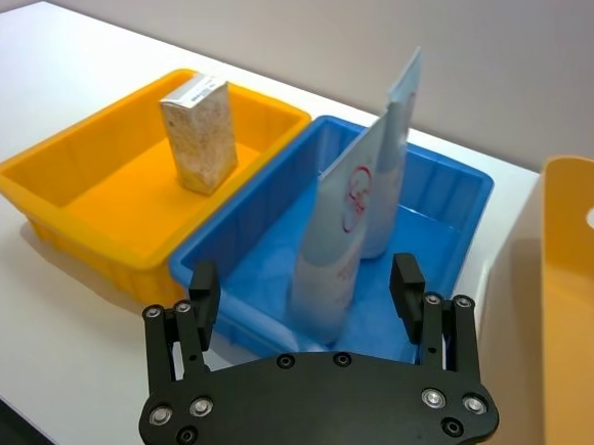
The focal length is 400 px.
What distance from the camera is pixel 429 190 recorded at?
1.306 feet

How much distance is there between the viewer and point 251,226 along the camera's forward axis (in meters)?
0.353

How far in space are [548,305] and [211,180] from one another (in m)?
0.332

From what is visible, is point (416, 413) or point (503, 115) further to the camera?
point (503, 115)

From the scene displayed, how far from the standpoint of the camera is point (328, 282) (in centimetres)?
23.6

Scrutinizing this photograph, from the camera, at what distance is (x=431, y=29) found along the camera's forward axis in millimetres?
457

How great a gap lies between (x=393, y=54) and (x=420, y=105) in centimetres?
7.4

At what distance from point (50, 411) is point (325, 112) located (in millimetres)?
453

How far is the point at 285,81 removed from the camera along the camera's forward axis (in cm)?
60.0

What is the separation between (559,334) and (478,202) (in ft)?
0.416

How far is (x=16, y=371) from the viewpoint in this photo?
286 millimetres

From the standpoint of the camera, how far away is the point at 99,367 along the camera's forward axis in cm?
29.1

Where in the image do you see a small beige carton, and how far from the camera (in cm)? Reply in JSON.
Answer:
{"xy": [202, 131], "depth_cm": 36.9}

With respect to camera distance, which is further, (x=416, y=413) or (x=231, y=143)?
(x=231, y=143)

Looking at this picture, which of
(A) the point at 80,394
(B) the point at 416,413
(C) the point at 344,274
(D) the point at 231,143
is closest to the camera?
(B) the point at 416,413

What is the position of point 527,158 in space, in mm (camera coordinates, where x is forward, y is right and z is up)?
(499, 287, 80)

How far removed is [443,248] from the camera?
389 mm

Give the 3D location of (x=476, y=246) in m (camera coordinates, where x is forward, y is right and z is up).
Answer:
(0.399, 0.178, -0.023)
